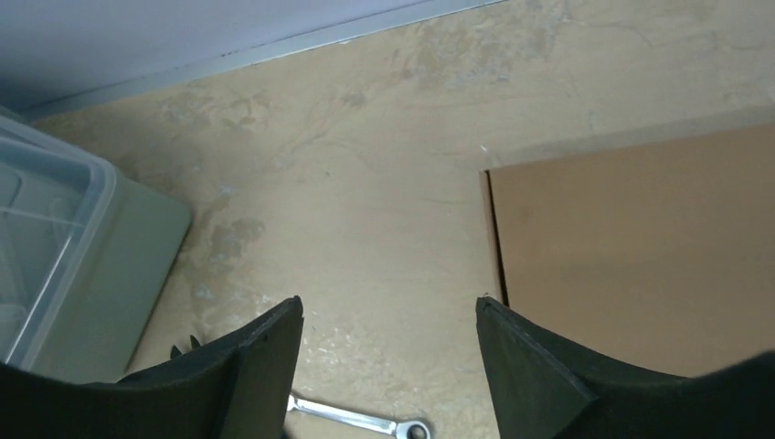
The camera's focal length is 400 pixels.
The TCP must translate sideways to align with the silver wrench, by 3.8 cm left.
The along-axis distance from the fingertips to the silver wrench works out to 2.5 cm.
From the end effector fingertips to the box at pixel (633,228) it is 18.5 cm.
